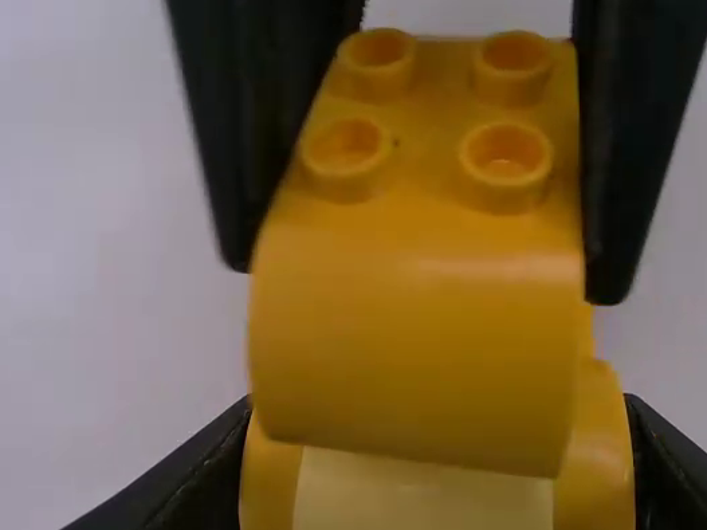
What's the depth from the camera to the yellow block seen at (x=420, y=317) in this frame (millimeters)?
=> It's about 50 mm away.
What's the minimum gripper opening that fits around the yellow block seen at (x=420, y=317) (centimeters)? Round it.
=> I'd put it at 3 cm.
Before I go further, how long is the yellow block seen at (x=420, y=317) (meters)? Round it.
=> About 0.05 m, I think.
